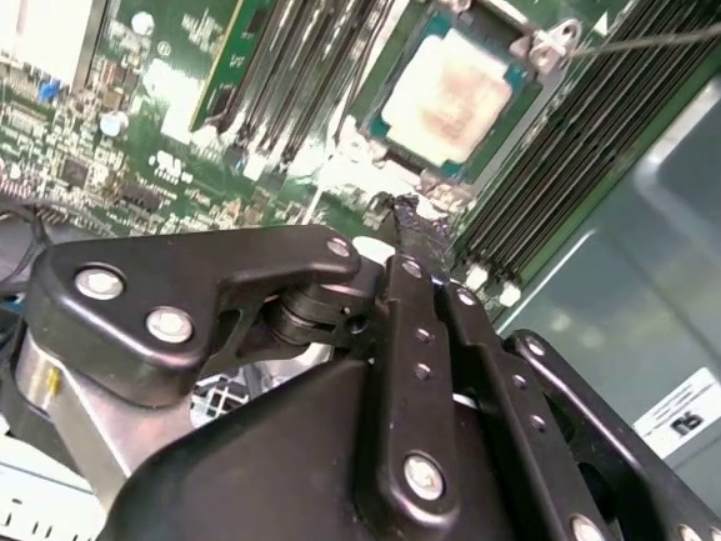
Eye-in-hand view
| pixel (686, 406)–pixel (276, 79) distance (cm) | 19.0 |
| pixel (98, 100) depth estimate (cm) | 21.4 |
| estimated 3D distance, pixel (579, 279) to pixel (156, 121) (cm) | 20.3 |
| pixel (696, 520) observed depth (cm) | 8.6 |
| pixel (80, 11) z-depth (cm) | 18.9 |
| depth gap pixel (276, 79) vs pixel (686, 406) (cm) | 5.2 |
| depth reading for pixel (156, 121) (cm) | 21.9 |
| pixel (579, 279) distance from viewpoint (cm) | 22.6 |
